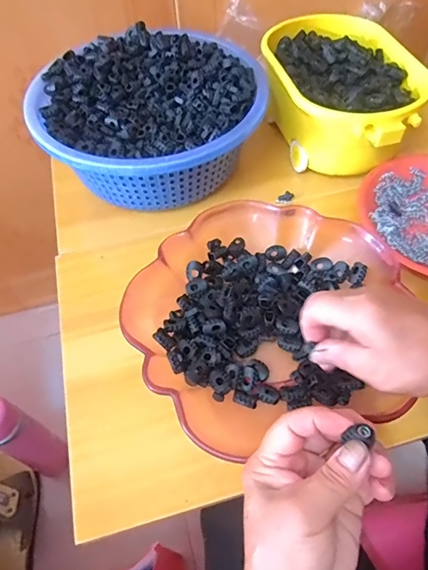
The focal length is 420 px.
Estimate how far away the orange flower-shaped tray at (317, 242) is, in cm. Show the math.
Opposite edges: (128, 283), (400, 283)
Real size: about 25.8 cm
Apparent size = 400 - 128 = 272 px
Depth = focal length * real size / apparent size = 420 * 25.8 / 272 = 39.8 cm
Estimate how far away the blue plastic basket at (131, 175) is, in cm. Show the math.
Opposite edges: (23, 111), (266, 111)
Real size: about 31.0 cm
Apparent size = 266 - 23 = 243 px
Depth = focal length * real size / apparent size = 420 * 31.0 / 243 = 53.6 cm
